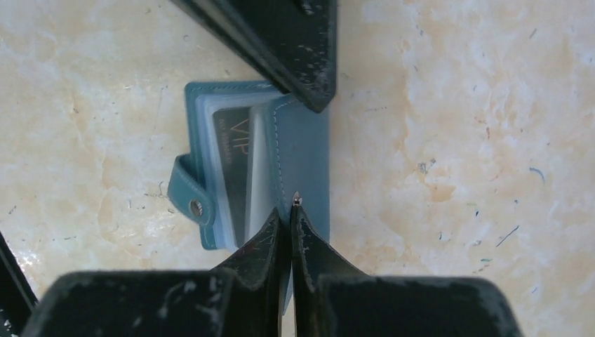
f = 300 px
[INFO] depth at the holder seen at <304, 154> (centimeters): 16.3
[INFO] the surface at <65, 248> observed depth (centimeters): 18.2
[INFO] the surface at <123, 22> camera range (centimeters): 16.2
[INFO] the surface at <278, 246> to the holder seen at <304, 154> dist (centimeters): 7.1
